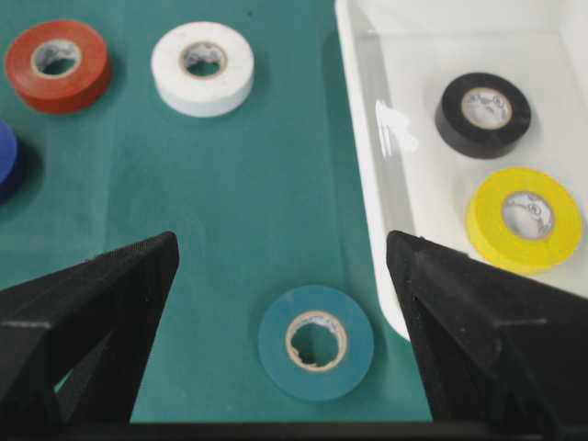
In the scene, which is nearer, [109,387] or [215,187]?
[109,387]

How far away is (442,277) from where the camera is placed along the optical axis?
115 millimetres

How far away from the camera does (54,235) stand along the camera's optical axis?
396 millimetres

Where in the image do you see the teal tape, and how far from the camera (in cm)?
(276, 354), 35.7 cm

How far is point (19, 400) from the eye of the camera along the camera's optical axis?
0.278ft

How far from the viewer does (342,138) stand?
0.442 m

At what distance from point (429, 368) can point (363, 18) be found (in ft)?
1.298

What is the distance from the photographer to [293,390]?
349 mm

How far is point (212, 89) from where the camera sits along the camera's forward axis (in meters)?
0.434

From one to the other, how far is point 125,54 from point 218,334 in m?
0.234

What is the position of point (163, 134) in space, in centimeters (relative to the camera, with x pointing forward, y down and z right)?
(43.5, -6.9, -9.2)

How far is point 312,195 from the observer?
42.1 cm

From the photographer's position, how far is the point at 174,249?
157 mm

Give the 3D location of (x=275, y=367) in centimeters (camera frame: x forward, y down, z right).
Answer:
(35.3, 8.2, -0.9)

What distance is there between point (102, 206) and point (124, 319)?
297 millimetres

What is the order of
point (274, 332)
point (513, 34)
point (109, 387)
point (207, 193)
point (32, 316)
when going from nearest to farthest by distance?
point (32, 316), point (109, 387), point (274, 332), point (207, 193), point (513, 34)

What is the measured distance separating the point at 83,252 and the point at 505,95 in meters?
0.320
